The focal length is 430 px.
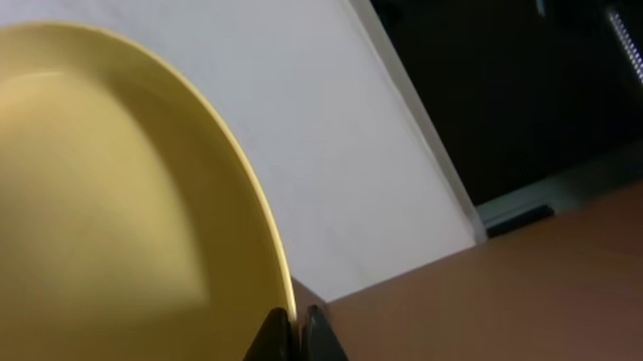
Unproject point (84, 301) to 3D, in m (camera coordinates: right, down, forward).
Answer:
(-0.074, 0.038, 0.126)

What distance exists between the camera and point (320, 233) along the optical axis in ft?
2.561

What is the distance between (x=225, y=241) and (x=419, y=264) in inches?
33.15

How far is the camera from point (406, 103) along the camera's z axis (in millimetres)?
615

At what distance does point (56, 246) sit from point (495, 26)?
670 mm

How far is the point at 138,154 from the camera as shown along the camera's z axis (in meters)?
0.125

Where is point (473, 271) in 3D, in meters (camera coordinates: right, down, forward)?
(0.303, 0.183, 0.872)

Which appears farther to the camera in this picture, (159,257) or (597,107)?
(597,107)

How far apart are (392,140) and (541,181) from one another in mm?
429

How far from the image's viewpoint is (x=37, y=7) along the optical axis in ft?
1.360

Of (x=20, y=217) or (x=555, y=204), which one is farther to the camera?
(x=555, y=204)

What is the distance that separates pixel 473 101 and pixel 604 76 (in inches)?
9.10

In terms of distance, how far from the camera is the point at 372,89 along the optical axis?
58.5cm

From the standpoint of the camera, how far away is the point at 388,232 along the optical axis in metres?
0.819

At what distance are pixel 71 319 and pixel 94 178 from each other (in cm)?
4.6

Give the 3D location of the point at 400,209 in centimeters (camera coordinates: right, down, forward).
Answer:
(13.9, 5.3, 77.7)

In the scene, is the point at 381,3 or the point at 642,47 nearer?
the point at 381,3

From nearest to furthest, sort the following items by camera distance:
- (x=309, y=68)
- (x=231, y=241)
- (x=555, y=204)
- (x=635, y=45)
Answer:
1. (x=231, y=241)
2. (x=309, y=68)
3. (x=635, y=45)
4. (x=555, y=204)

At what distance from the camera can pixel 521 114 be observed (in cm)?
77.1

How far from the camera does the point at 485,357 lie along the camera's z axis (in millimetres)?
761

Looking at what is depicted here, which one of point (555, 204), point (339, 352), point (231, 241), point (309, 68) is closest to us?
point (339, 352)

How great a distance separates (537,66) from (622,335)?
1.460ft

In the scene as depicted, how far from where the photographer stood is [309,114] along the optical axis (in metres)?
0.589
